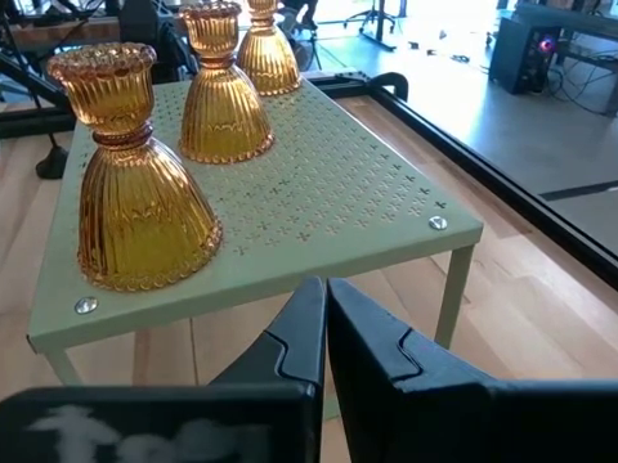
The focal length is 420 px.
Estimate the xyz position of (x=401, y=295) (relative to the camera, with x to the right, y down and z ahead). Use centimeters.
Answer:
(8.0, 5.6, 36.9)

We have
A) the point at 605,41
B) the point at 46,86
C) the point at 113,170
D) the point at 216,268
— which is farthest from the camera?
the point at 605,41

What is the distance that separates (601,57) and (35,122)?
12.376 feet

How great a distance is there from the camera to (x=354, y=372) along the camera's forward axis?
0.08 m

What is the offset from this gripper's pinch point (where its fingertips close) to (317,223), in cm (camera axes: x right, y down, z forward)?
(-0.2, -2.3, 11.4)

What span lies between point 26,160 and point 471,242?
2.064ft

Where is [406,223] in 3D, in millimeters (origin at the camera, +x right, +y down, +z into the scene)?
(51, -4, 222)

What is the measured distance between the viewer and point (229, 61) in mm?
273

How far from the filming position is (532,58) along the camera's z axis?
10.853ft

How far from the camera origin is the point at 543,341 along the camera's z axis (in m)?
0.33

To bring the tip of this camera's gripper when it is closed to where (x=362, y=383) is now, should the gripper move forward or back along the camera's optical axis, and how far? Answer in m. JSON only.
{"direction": "back", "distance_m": 0.034}

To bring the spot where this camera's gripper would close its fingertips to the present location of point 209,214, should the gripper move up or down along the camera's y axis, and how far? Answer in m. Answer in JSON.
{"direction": "up", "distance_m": 0.027}

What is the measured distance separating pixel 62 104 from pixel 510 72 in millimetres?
3568

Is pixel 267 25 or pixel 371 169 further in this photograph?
pixel 267 25

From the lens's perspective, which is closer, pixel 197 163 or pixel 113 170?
pixel 113 170

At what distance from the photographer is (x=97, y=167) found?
0.17 meters

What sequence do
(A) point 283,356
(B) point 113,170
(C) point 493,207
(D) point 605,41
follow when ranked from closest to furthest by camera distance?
1. (A) point 283,356
2. (B) point 113,170
3. (C) point 493,207
4. (D) point 605,41

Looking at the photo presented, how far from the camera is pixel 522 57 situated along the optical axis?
3.28 meters

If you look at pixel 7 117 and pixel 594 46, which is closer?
pixel 7 117

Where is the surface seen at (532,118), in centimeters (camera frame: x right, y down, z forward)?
(163.7, -82.7, 311.2)

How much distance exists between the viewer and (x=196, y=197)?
0.640 feet

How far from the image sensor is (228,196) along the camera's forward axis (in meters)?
0.24

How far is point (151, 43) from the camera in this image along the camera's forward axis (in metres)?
0.63

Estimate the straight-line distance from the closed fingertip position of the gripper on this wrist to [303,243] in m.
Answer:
0.10

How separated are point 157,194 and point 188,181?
2.0cm

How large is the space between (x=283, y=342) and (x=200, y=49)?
0.796 ft

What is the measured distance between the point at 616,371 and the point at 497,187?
0.25 meters
